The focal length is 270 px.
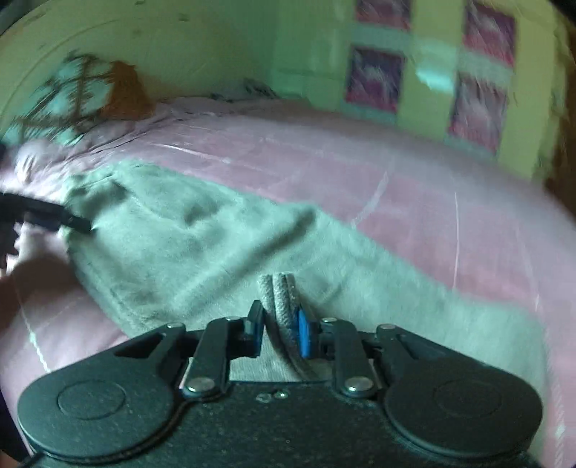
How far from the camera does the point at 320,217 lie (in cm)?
31.7

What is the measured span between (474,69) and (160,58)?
191.4 centimetres

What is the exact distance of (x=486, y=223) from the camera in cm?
39.6

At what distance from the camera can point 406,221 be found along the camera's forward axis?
14.46 inches

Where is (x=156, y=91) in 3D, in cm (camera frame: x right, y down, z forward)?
(-61.1, -74.5, 100.8)

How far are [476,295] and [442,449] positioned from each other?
29.4 cm

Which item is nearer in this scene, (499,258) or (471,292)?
(471,292)

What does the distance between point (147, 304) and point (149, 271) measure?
3.9 centimetres

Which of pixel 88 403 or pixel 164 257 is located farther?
pixel 164 257

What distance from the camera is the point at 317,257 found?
0.833ft

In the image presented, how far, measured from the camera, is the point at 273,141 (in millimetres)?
628

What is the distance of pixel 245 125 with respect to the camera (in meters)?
0.756

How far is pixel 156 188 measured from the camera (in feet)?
1.075

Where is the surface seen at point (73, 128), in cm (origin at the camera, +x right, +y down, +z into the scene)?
(-62.2, -34.9, 54.1)

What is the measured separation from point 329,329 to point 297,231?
0.198m

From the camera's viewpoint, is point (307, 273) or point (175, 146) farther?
point (175, 146)

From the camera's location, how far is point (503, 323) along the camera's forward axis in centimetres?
19.0

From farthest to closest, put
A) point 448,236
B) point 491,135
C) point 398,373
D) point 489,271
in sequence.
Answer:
point 491,135
point 448,236
point 489,271
point 398,373

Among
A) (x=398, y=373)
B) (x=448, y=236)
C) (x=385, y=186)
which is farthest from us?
(x=385, y=186)

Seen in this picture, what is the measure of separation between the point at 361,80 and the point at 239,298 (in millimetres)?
1966

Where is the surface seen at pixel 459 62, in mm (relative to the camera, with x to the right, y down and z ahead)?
(1185, -1250, 1177)

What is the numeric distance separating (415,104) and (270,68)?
1.181 m

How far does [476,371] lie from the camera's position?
5.2 centimetres
